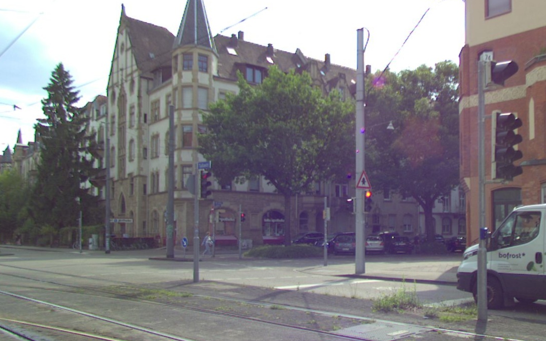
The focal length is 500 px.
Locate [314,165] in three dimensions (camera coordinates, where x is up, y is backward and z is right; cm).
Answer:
(33, -3583, 303)

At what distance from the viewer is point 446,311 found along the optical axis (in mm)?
10041

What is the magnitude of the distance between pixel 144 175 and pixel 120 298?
4150cm

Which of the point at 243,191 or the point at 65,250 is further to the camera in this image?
the point at 65,250

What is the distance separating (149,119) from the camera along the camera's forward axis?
54010 millimetres

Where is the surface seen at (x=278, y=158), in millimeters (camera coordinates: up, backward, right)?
(768, -34166, 409)

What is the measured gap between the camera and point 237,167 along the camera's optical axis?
106 ft

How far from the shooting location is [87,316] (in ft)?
34.7

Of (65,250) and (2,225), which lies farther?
(2,225)

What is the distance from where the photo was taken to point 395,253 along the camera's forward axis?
3937cm

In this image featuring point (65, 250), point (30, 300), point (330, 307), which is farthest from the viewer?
point (65, 250)

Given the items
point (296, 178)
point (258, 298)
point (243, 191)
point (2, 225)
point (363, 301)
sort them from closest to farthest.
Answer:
1. point (363, 301)
2. point (258, 298)
3. point (296, 178)
4. point (243, 191)
5. point (2, 225)

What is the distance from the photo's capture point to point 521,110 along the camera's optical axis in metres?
22.6

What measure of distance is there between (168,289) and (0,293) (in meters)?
4.90

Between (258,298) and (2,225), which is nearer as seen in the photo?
(258,298)

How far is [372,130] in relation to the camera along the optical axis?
4181 cm

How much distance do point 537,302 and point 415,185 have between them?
3618 cm

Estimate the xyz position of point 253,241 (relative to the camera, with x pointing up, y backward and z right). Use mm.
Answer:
(-6718, -49214, -1824)

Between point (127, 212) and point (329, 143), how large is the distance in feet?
92.0

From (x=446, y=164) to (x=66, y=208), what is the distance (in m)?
42.1

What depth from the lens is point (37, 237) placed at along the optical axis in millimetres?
67871

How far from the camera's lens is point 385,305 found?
10.6m

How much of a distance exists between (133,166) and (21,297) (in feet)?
132
